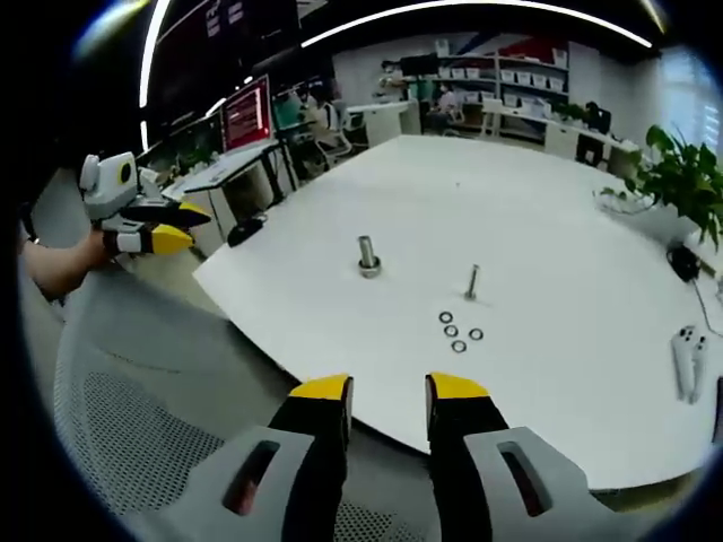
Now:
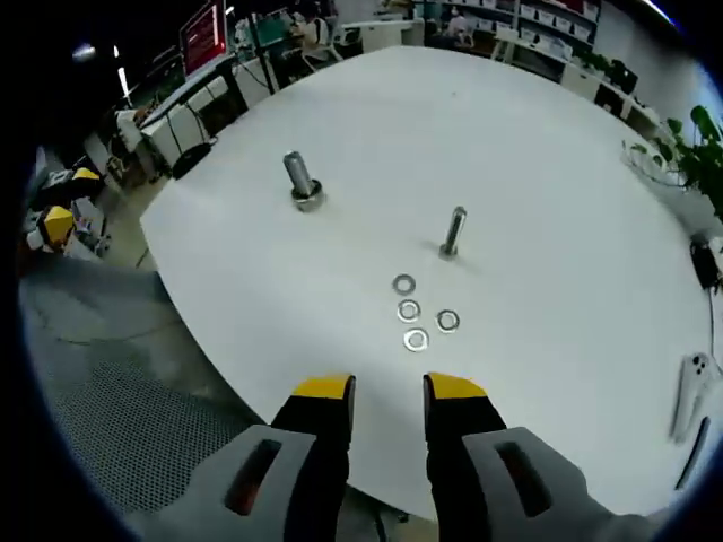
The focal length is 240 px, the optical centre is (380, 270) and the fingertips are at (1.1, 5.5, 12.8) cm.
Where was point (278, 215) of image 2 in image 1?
[347, 280]
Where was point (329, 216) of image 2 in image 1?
[387, 280]
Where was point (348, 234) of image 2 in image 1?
[403, 291]
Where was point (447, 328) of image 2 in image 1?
[477, 338]
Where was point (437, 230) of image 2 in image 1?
[462, 283]
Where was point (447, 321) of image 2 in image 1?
[476, 335]
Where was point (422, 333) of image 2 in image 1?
[461, 343]
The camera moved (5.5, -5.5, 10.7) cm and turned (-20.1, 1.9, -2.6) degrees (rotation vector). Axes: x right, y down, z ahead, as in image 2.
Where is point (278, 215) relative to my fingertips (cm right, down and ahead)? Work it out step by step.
In image 1: (347, 280)
Lens distortion: too large to triangulate
Estimated depth ~ 25.8 cm
Right of the camera ~ -12.0 cm
Down from the camera ~ -6.5 cm
Offset = (right, down, depth) - fingertips = (-12.0, -6.5, 25.8) - (1.1, 5.5, 12.8) = (-13.1, -12.0, 13.0) cm
Between the fingers? no
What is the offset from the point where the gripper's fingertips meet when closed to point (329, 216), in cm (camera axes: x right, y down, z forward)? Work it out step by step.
In image 1: (387, 280)
Lens distortion: small
With the camera's turn undone = (387, 280) rotated by (20.1, -1.9, 2.6) degrees = (381, 194)
Parallax in x = 381 - 329 = 52 px
Pixels from centre = 381 - 380 = 1 px
Depth = (focal length * move right - pixels from centre * move ahead) / parallax = (240 * 5.5 - 1 * 10.7) / 52 = (1320 - 10.7) / 52 = 1309.3 / 52 = 25.2 cm
Right of the camera ~ -5.6 cm
Down from the camera ~ -5.9 cm
Offset = (right, down, depth) - fingertips = (-5.6, -5.9, 25.2) - (1.1, 5.5, 12.8) = (-6.7, -11.4, 12.4) cm
Between the fingers? no
